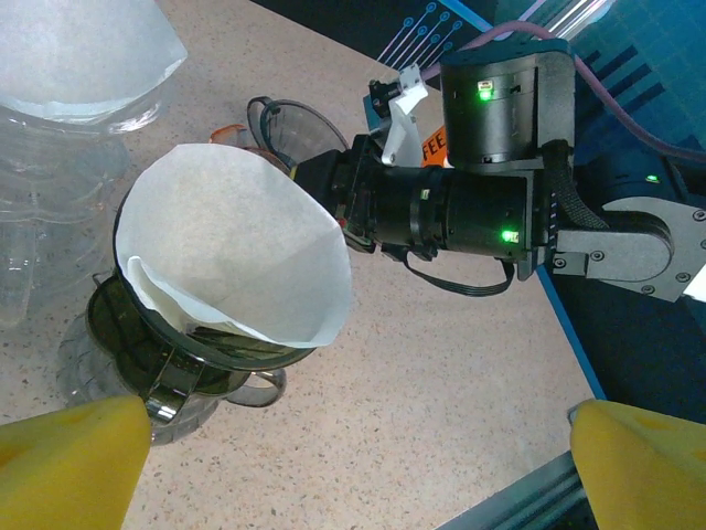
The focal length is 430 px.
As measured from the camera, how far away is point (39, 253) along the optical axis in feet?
0.978

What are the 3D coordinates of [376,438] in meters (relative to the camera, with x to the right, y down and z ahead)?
(0.022, 0.163, 0.401)

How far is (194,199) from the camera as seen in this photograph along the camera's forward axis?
7.90 inches

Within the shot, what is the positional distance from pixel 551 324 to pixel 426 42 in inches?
21.59

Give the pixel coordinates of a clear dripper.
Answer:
(66, 144)

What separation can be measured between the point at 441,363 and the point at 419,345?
0.037m

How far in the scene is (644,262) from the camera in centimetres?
22.4

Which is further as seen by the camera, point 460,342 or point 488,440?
point 460,342

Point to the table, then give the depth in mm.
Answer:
(441,375), 496 mm

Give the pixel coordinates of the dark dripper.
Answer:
[166, 342]

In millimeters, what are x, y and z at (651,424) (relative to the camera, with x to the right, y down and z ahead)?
(53, 29, 76)

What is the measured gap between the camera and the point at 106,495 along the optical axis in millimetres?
80

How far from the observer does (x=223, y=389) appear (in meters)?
0.231

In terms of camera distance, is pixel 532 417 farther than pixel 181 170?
Yes

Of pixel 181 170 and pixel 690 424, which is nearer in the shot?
pixel 690 424

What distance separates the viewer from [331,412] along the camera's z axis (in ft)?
1.263

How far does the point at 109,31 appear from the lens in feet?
0.632

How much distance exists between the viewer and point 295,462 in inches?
13.51

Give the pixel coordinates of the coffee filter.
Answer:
(237, 248)

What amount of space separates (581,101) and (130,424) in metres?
0.916

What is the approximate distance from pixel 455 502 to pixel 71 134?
0.438 metres
